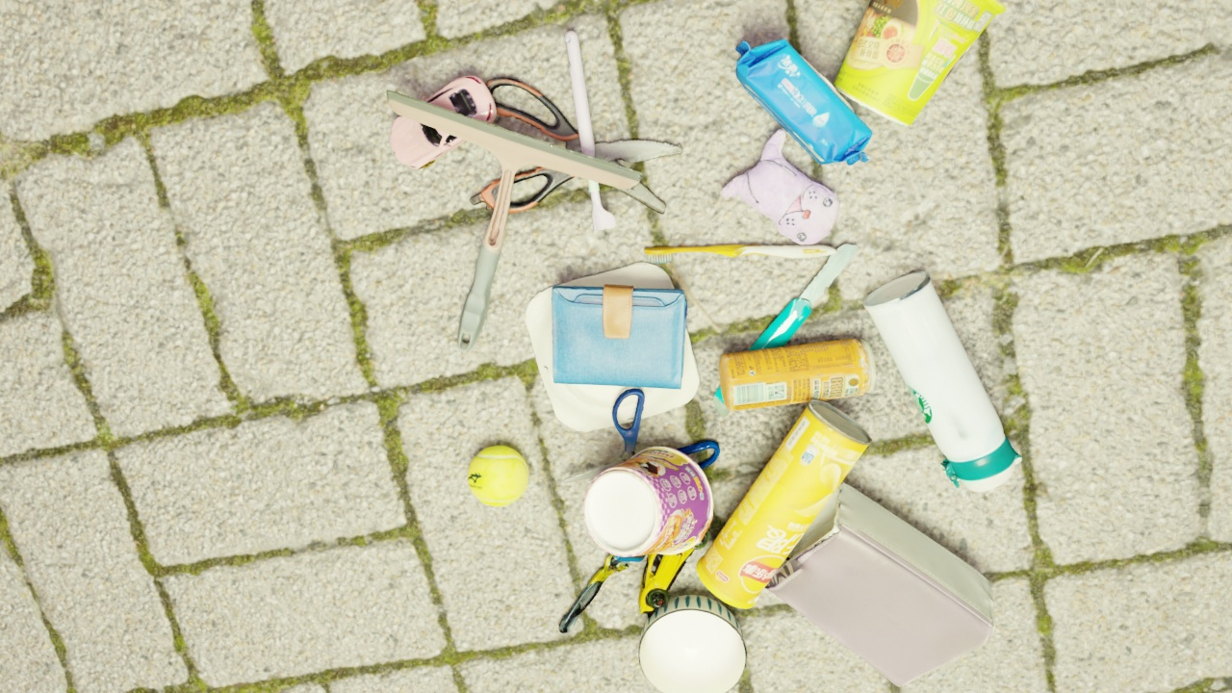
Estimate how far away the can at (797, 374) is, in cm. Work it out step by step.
Edges: (720, 383), (873, 364)
Actual span parallel to the image plane ≈ 15.3 cm
Apparent span = √((873 - 720)² + (383 - 364)²) = 154 px
Focal length ≈ 880 px
Distance = focal length × actual span / apparent span = 880 × 15.3 / 154 = 87.4 cm
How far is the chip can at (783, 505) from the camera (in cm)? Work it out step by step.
Edges: (846, 414), (718, 598)
Actual span parallel to the image plane ≈ 22.2 cm
Apparent span = √((846 - 718)² + (598 - 414)²) = 224 px
Distance = focal length × actual span / apparent span = 880 × 22.2 / 224 = 87.2 cm
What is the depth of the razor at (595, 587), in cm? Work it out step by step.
Edges: (559, 632), (639, 556)
Actual span parallel to the image plane ≈ 12.4 cm
Apparent span = √((639 - 559)² + (632 - 556)²) = 110 px
Distance = focal length × actual span / apparent span = 880 × 12.4 / 110 = 99.2 cm
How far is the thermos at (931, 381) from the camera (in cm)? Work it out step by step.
Edges: (891, 281), (994, 488)
Actual span parallel to the image plane ≈ 22.8 cm
Apparent span = √((994 - 891)² + (488 - 281)²) = 231 px
Distance = focal length × actual span / apparent span = 880 × 22.8 / 231 = 86.9 cm
